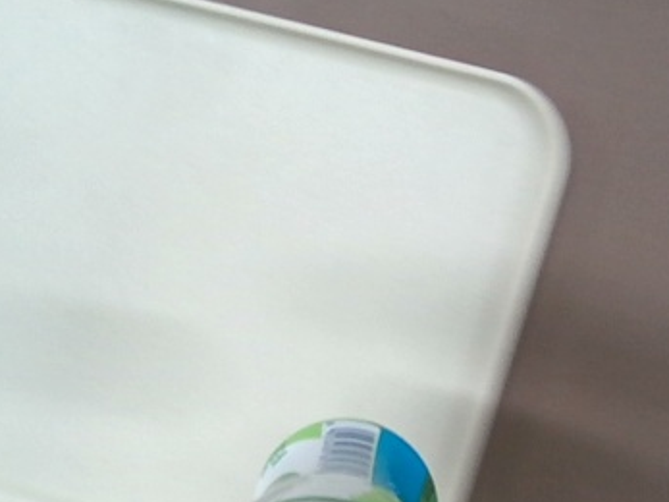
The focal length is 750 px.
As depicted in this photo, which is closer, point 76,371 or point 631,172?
point 631,172

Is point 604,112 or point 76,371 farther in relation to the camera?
point 76,371

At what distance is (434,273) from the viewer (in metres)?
0.33

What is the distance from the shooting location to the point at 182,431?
361 mm

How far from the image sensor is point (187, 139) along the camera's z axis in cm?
33.9

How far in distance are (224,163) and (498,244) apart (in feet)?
0.41

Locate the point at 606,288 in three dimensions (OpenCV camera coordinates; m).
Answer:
(0.120, 0.017, 0.323)

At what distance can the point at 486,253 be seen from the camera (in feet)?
1.07

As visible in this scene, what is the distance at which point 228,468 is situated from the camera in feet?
1.18

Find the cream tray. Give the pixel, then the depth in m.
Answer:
[89,213], 0.351 m

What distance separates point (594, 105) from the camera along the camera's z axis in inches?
12.31

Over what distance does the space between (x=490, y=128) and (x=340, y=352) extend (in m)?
0.12

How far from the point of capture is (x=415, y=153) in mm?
325

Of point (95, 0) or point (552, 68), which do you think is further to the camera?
point (95, 0)

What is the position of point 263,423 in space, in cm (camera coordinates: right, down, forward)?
(-3.4, 8.3, 35.4)

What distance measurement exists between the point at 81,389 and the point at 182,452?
5.8cm

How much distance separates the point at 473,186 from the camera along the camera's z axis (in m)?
0.32

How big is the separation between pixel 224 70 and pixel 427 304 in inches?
5.30
